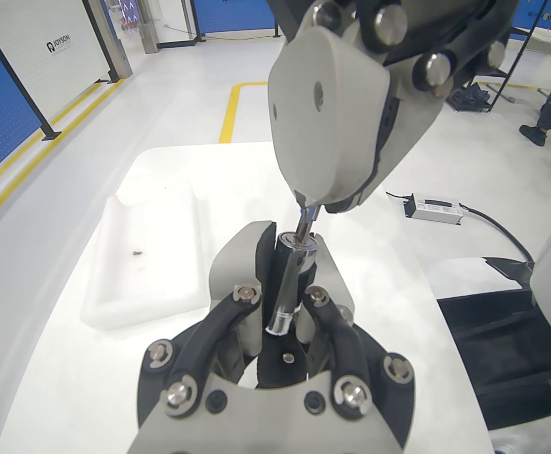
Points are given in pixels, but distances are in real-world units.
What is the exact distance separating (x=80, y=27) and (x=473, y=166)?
411.7 centimetres

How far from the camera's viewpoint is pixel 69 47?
2.269 meters

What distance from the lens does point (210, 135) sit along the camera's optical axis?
76.87 inches

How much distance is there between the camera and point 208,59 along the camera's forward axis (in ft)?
11.410

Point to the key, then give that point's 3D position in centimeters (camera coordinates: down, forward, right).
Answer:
[306,219], at (-0.3, 10.3, 1.3)

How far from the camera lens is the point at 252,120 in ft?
6.970

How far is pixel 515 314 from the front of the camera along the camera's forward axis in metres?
0.566

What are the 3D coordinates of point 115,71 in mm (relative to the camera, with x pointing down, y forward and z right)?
(-2120, 3031, -2175)

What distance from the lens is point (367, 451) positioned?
0.155ft

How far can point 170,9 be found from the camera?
3.757 meters

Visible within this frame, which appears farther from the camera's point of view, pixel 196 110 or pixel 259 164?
pixel 196 110

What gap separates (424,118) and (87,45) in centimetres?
393.7

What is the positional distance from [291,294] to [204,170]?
518 millimetres

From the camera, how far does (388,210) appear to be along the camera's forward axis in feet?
1.516

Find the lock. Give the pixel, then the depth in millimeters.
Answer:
(289, 290), 105 millimeters

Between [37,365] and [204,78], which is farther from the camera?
[204,78]

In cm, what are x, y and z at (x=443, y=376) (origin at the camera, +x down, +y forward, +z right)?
(18.8, 27.4, 21.4)

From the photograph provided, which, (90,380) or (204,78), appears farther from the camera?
(204,78)

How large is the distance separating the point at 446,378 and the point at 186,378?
1.160ft

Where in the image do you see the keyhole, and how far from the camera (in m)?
(297, 239), 0.108 m
